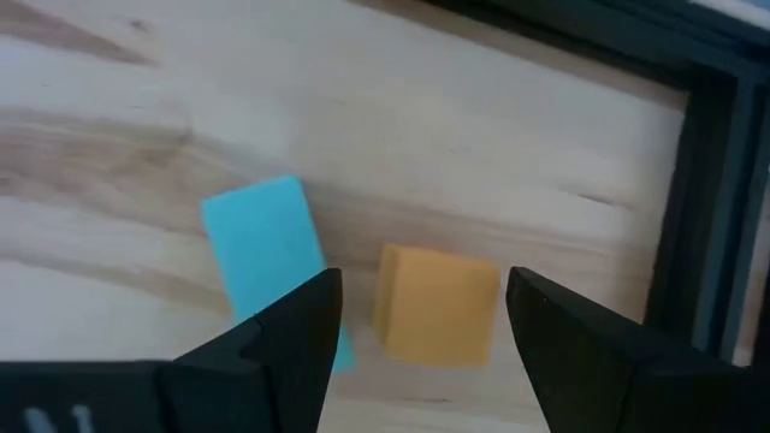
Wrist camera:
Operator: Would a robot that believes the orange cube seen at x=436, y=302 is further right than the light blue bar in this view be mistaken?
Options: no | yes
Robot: no
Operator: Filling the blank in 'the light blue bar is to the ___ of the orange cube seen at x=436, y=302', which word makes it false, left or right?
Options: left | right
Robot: right
